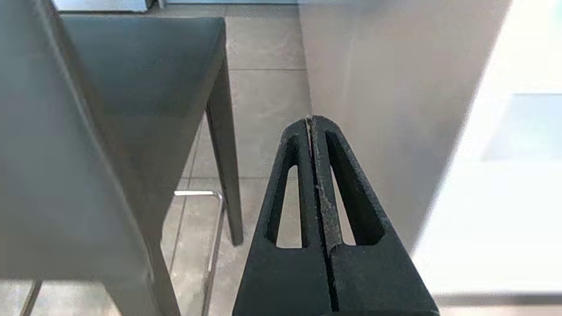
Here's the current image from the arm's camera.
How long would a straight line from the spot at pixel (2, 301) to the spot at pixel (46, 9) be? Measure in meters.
Around 0.936m.
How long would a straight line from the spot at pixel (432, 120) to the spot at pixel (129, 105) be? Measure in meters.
Around 0.305m.
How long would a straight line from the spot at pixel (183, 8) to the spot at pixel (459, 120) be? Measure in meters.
Around 2.010m.
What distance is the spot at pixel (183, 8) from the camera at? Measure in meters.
It's roughly 2.010m from the lens.
